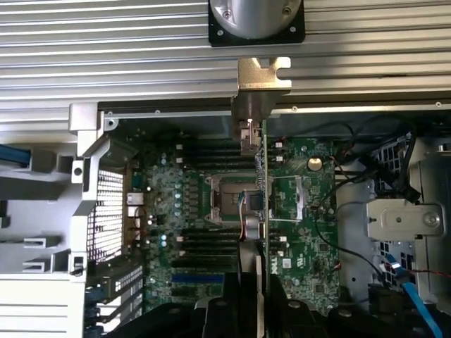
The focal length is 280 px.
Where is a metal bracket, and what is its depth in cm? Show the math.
Pixel: (395, 220)
Edges: (367, 220), (443, 220)
Size in pixels = 443 - 367 = 76 px
Real size ~ 8.4 cm
Depth = focal length * real size / size in pixels = 280 * 8.4 / 76 = 30.9 cm
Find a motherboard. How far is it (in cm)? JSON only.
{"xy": [193, 179], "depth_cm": 42.1}
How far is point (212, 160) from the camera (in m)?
0.423
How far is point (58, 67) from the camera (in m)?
0.481
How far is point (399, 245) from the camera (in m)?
0.351
